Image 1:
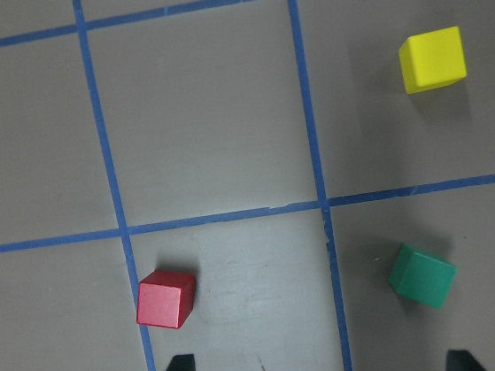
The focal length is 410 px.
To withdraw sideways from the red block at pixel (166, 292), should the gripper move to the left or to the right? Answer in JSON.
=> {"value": "right"}
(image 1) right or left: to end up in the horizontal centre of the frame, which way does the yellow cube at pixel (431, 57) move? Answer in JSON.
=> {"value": "left"}
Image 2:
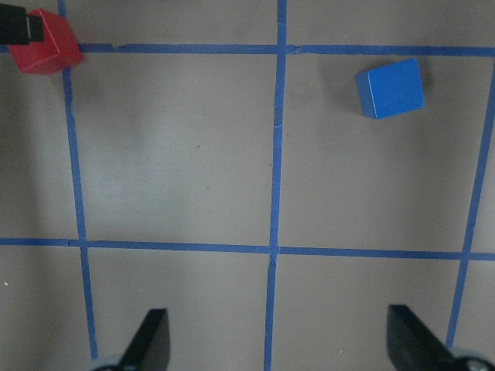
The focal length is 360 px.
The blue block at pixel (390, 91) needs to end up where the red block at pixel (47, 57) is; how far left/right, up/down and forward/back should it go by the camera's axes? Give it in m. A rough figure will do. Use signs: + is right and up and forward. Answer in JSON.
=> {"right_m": -0.34, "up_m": 0.04, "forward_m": 0.01}
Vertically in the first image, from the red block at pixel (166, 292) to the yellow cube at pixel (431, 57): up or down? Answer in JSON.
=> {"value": "up"}
